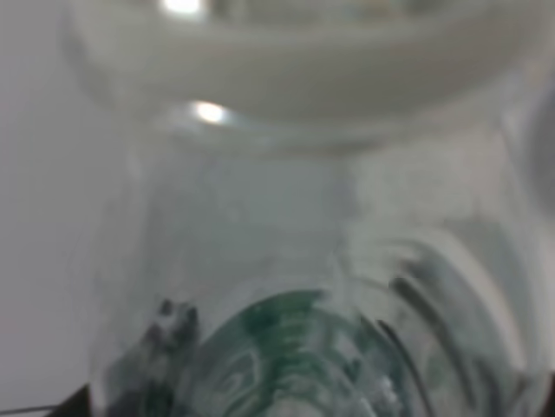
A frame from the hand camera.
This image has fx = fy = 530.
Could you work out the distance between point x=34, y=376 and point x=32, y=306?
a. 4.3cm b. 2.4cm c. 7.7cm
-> b.
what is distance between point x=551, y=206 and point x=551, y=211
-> 0.2cm.
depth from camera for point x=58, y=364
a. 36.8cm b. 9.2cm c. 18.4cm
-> c.
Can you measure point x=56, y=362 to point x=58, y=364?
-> 0.1cm.
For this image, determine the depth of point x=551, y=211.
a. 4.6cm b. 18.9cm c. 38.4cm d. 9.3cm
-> b.
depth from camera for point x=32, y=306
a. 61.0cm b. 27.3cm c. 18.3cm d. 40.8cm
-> c.
